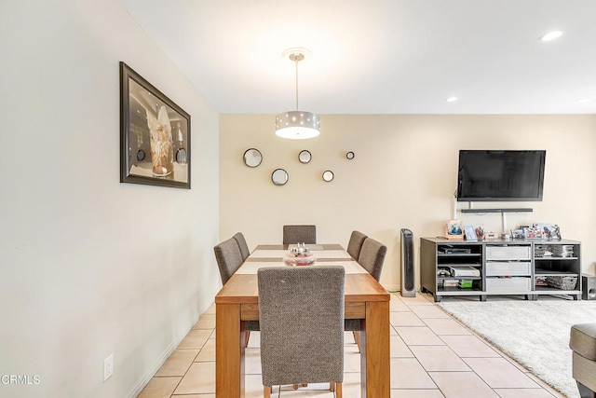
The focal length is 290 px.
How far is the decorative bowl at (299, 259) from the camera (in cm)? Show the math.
Opposite edges: (283, 259), (315, 260)
Real span ≈ 24.7 cm
Apparent span = √((315 - 283)² + (260 - 259)²) = 32 px
Distance = focal length · real span / apparent span = 290 · 24.7 / 32 = 223.8 cm
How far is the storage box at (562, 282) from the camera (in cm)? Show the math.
Opposite edges: (546, 282), (577, 282)
Real span ≈ 39.9 cm
Apparent span = 577 - 546 = 31 px
Distance = focal length · real span / apparent span = 290 · 39.9 / 31 = 373.3 cm
